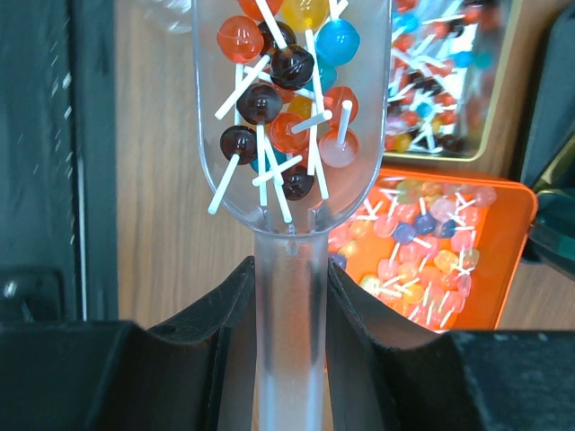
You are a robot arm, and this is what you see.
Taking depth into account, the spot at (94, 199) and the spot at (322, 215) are 0.26 metres apart.
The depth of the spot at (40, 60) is 0.26 metres.
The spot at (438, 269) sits 0.36 metres from the camera.
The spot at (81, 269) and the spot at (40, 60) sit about 0.17 metres from each other.
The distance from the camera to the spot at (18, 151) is 0.28 metres.
